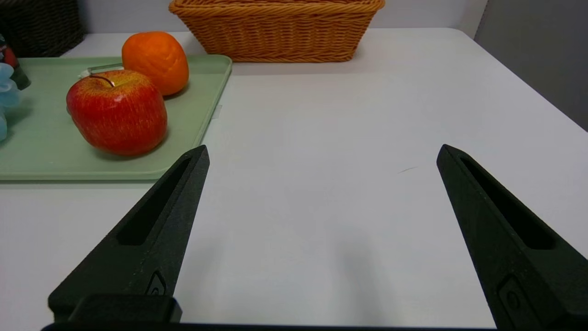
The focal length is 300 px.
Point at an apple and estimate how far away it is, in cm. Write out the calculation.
Position in the image: (113, 99)
Endpoints: (107, 71), (128, 155)
Apparent size = sqrt((128 - 107)^2 + (155 - 71)^2) = 87 px
Actual size: about 7.8 cm
Depth = focal length * actual size / apparent size = 300 * 7.8 / 87 = 26.9 cm
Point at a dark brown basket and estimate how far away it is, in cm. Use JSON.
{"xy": [42, 30], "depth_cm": 45.7}
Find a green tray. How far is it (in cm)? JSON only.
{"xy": [46, 151], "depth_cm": 30.3}
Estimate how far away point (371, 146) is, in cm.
29.9
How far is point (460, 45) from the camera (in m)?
0.499
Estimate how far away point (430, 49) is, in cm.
48.7
